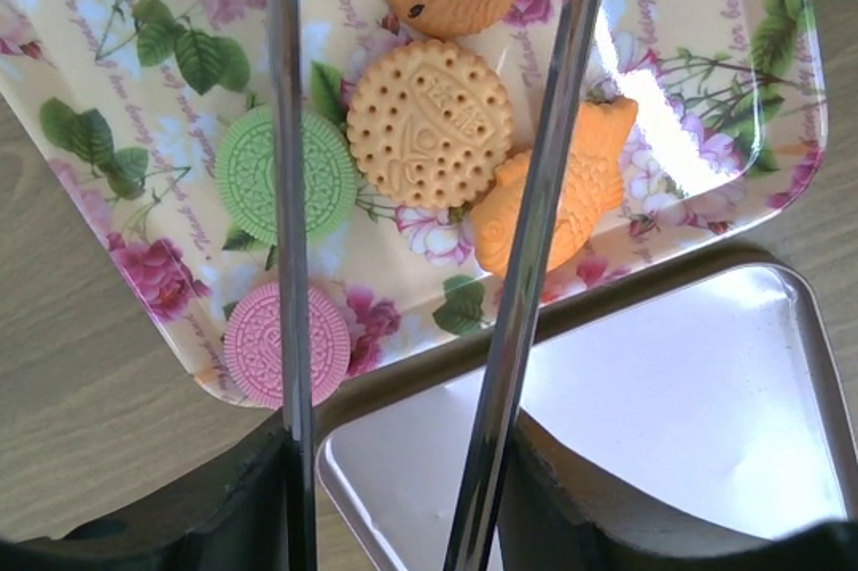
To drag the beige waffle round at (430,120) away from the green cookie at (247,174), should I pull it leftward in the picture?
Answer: No
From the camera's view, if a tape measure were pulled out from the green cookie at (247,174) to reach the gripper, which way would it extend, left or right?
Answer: Right
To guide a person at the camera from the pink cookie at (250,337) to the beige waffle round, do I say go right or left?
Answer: Right
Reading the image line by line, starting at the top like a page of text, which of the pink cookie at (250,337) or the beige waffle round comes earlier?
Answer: The beige waffle round
